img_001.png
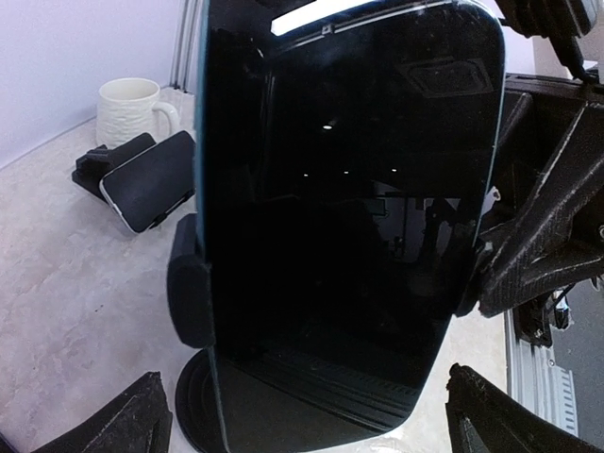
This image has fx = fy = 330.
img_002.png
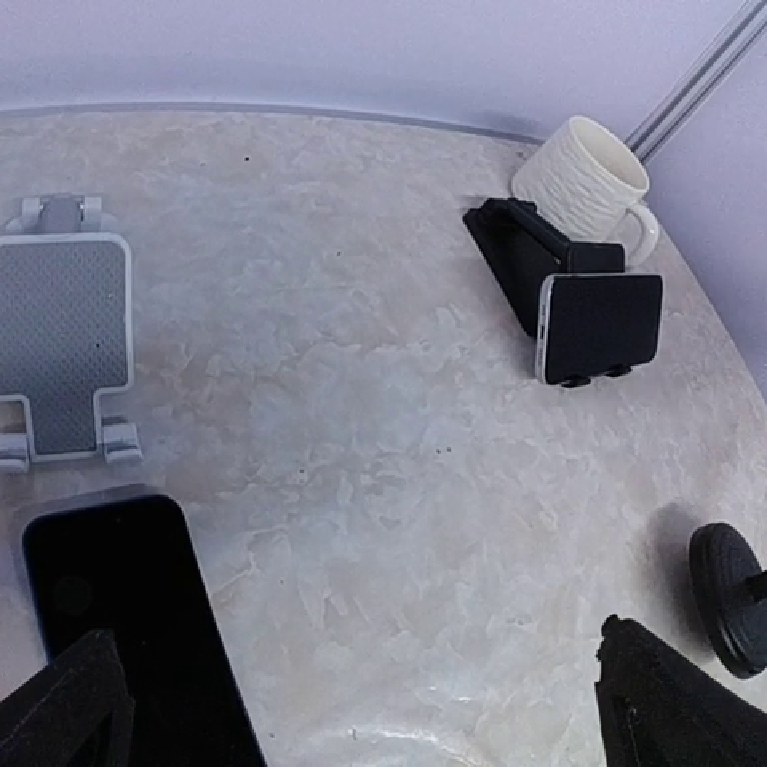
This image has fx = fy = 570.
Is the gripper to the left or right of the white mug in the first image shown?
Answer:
Right.
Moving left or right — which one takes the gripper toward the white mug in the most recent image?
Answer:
Right.
